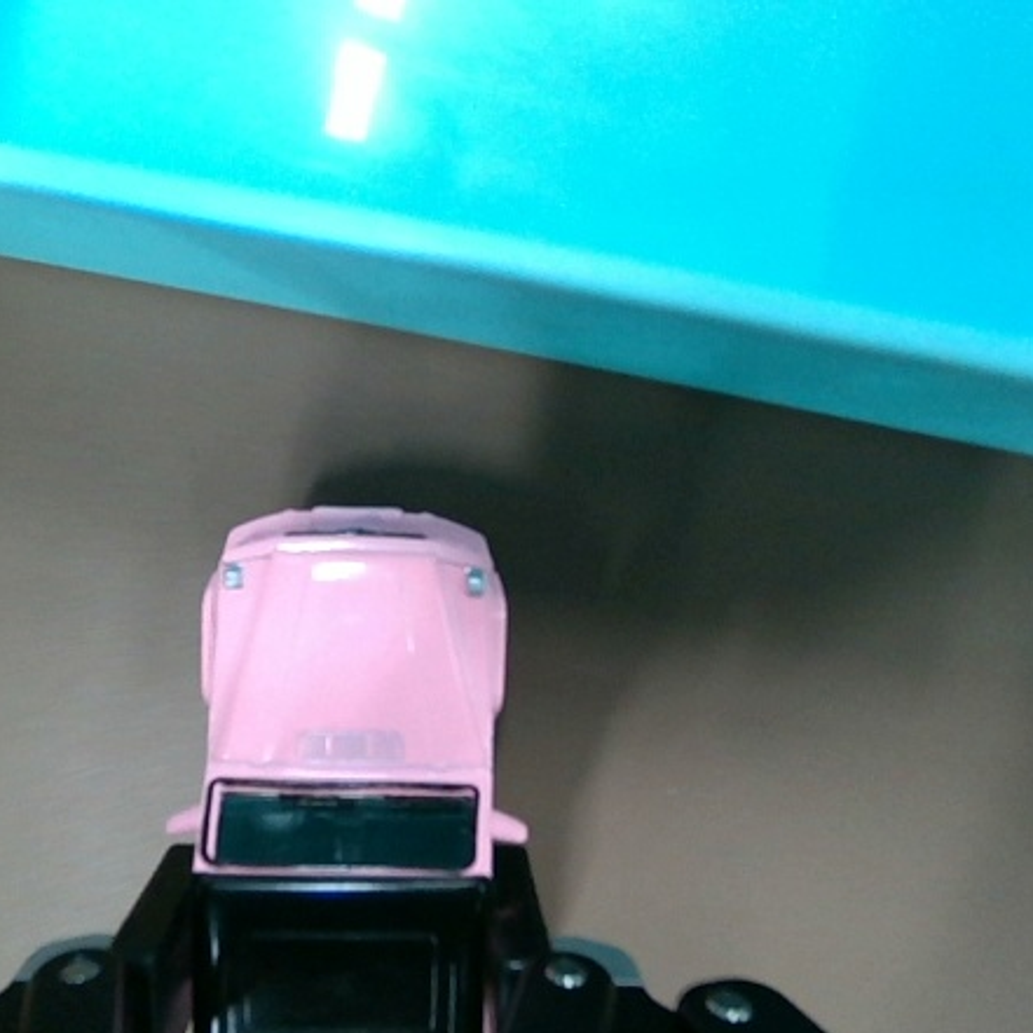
> how wide would u say the pink jeep toy at pixel (350, 619) is
In m, please. Leave out the unit.
0.048
> Which sits in front relative to the camera, the teal bin at pixel (860, 209) or the pink jeep toy at pixel (350, 619)?
pink jeep toy
